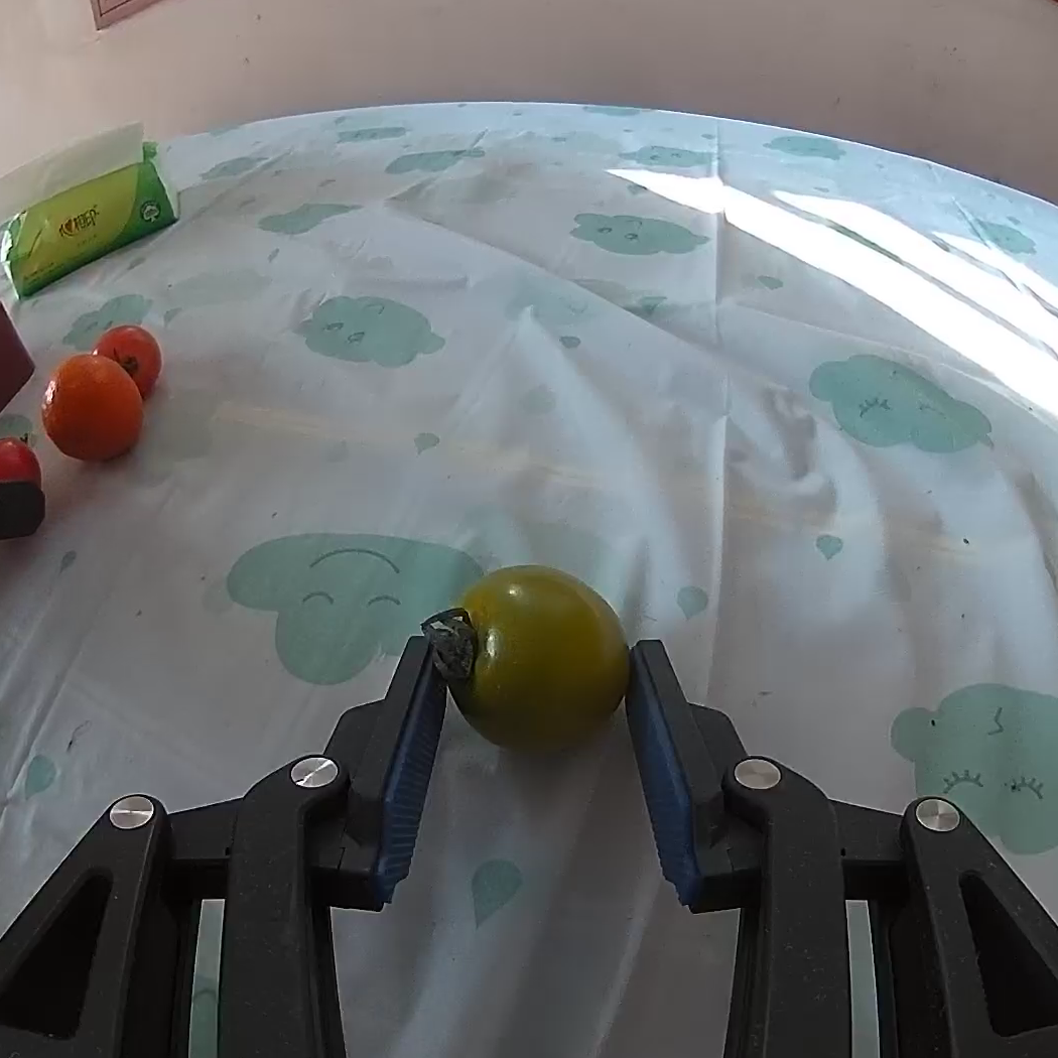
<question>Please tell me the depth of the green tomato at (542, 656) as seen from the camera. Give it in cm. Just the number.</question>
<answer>11</answer>
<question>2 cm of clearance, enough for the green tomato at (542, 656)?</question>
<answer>No</answer>
